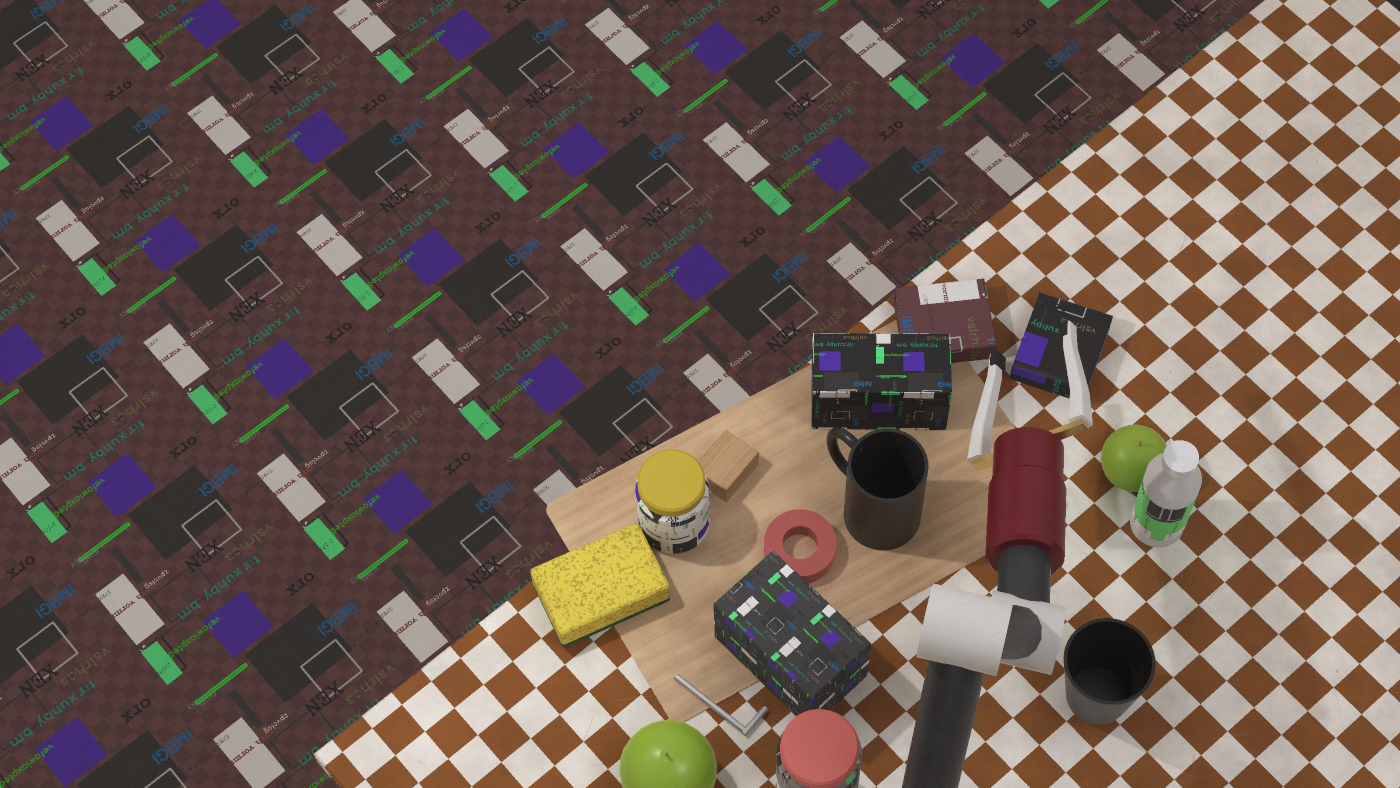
Identify the one closer to the camera: the jar at pixel (673, 501) or the spot at (803, 357). Tell me briefly.

The nearer one is the jar at pixel (673, 501).

distance from camera to the spot at (554, 553), in feet? Tell me briefly.

Approximately 10.5 feet.

What is the depth value of the mug at pixel (882, 476), in feet? Tell me briefly.

7.4 feet from the camera.

Estimate the camera's range to the spot at (852, 406). Measure in feet. Tell me briefly.

The camera is 7.4 feet from the spot at (852, 406).

What is the distance between the camera and the box at pixel (949, 316), in feet? Tell me briefly.

7.6 feet or so.

Say whether the spot at (1142, 337) is located less than 12 feet from the camera that shot this.

yes

Tell me the distance from the viewpoint to the spot at (1078, 671). Measure in feet. Tell me briefly.

Depth: 7.2 feet.

